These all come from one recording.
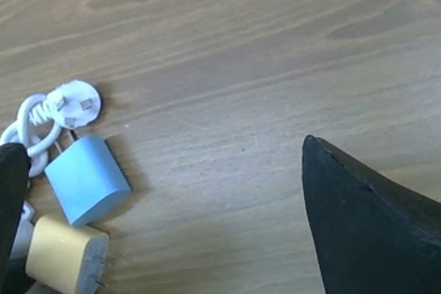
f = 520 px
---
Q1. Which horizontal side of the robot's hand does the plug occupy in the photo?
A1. Left

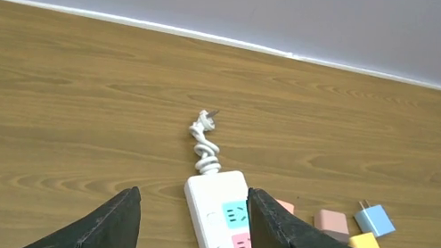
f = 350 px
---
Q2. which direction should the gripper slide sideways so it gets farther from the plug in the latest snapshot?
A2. Left

